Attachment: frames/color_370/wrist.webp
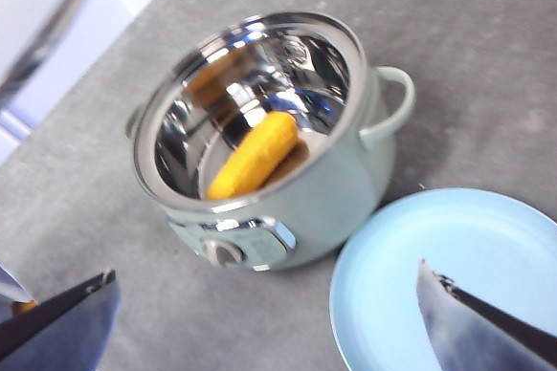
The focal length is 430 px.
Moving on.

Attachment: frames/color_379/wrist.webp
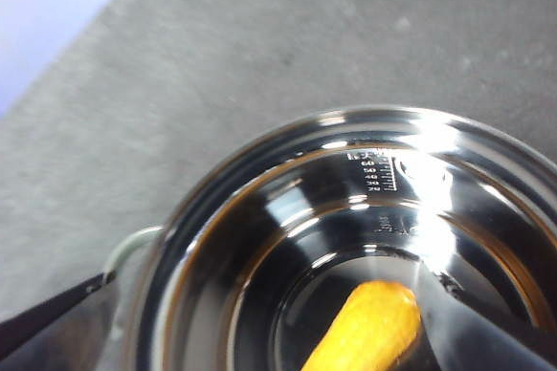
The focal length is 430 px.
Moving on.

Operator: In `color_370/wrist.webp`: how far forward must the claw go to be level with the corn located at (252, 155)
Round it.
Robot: 30 cm
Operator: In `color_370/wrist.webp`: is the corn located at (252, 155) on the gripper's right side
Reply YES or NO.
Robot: NO
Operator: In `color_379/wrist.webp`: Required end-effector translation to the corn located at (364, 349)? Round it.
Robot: 5 cm to the right, 9 cm down and 7 cm forward
